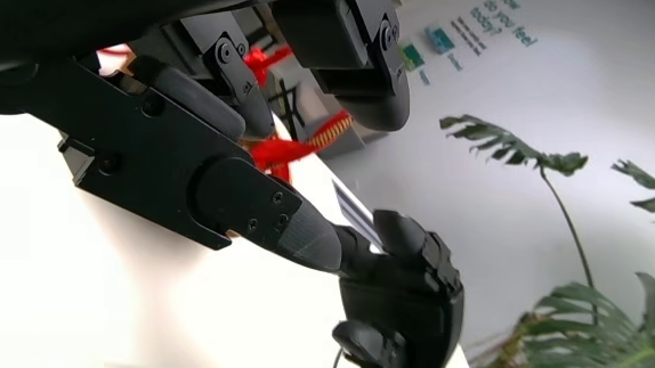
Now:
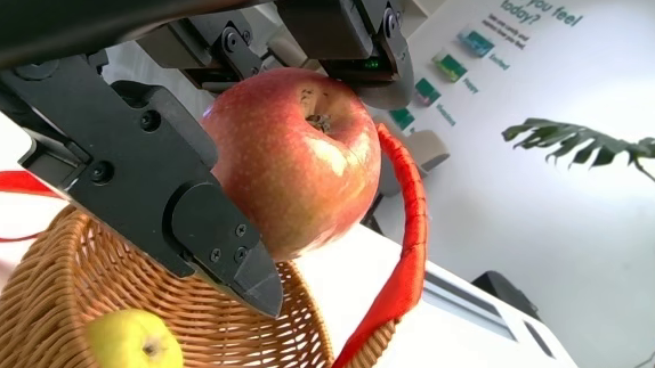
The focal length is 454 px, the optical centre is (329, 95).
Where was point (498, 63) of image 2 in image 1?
[453, 63]
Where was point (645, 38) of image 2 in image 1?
[583, 72]
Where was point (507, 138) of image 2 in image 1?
[443, 125]
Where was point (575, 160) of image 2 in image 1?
[493, 155]
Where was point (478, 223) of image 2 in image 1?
[398, 200]
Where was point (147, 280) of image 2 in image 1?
hidden
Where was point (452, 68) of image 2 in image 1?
[411, 58]
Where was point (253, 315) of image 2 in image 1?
hidden
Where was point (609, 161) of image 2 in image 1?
[520, 162]
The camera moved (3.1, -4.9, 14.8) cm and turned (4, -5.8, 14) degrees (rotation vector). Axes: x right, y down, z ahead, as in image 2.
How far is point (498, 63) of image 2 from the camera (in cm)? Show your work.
Match in image 1: (453, 63)
Lens distortion: small
With the camera's turn undone = (453, 63) rotated by (-4, 5.8, -14) degrees = (495, 58)
Shift in y = 58 − 63 = -5 px, too small to triangulate
Depth by eye ≈ 322.9 cm
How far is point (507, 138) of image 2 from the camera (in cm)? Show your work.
Match in image 1: (443, 125)
Lens distortion: small
With the camera's turn undone = (443, 125) rotated by (-4, 5.8, -14) degrees = (502, 123)
Shift in y = 123 − 138 = -15 px
Pixels from centre = 123 − 95 = 28 px
Depth = (focal length × move down − pixels from centre × move ahead) ÷ shift = (454 × (-4.9) − 28 × 14.8) ÷ (-15) = (-2224.6 − 414.4) ÷ (-15) = -2639 ÷ (-15) = 175.9 cm
